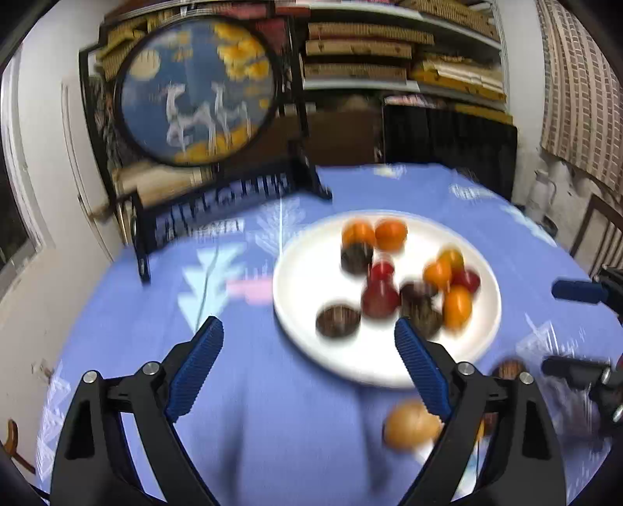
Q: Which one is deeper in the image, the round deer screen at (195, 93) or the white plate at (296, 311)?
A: That would be the round deer screen.
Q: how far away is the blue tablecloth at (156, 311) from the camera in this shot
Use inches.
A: The camera is 10.4 in from the blue tablecloth at (156, 311).
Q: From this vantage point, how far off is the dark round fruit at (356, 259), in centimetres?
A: Maybe 26.6 cm.
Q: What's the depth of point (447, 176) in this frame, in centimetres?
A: 55.0 cm from the camera.
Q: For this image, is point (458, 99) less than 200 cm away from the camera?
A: Yes.
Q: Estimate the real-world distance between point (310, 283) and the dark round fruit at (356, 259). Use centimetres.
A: Close to 5.9 cm.
